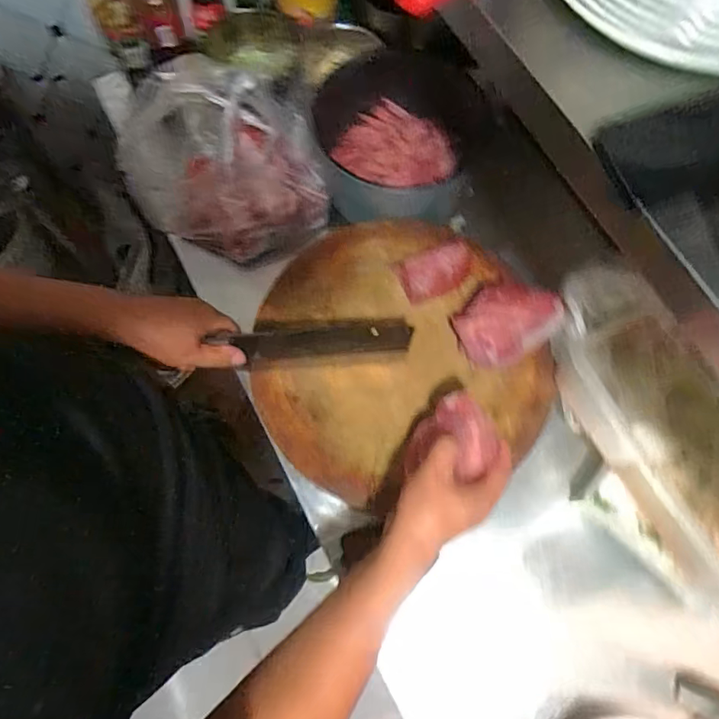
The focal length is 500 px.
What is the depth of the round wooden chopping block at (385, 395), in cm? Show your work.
Opposite edges: (249, 371), (554, 371)
Physical size ≈ 38.2 cm
Size in pixels = 554 - 249 = 305 px
Depth = focal length · physical size / size in pixels = 500 · 38.2 / 305 = 62.6 cm
